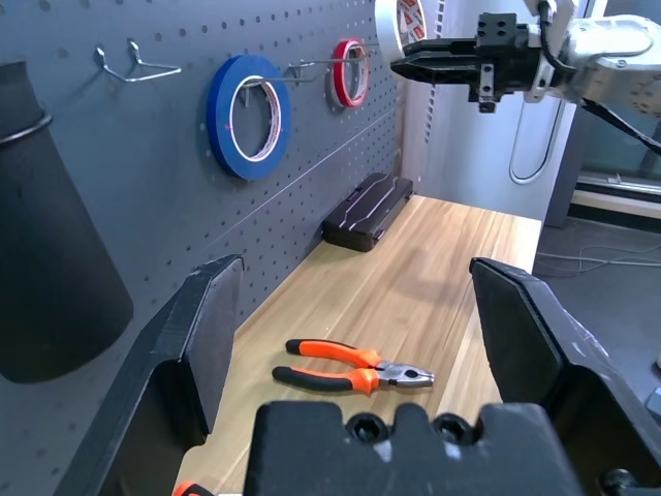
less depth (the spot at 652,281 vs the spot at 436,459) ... The spot at 436,459
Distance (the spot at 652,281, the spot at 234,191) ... 158.3 centimetres
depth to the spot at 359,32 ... 57.9 centimetres
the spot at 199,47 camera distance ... 33.7 centimetres
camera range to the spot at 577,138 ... 156.6 centimetres
